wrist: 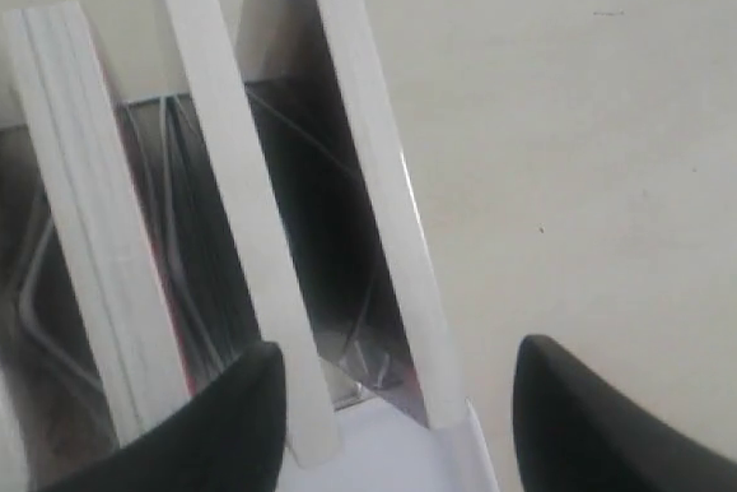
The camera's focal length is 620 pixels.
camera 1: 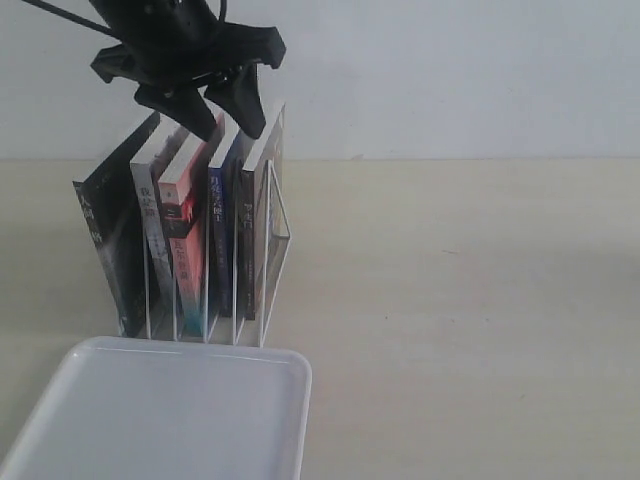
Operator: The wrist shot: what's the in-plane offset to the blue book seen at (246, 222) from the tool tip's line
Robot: 0.037 m left and 0.026 m up
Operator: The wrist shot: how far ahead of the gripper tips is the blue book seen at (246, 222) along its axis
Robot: 0.037 m
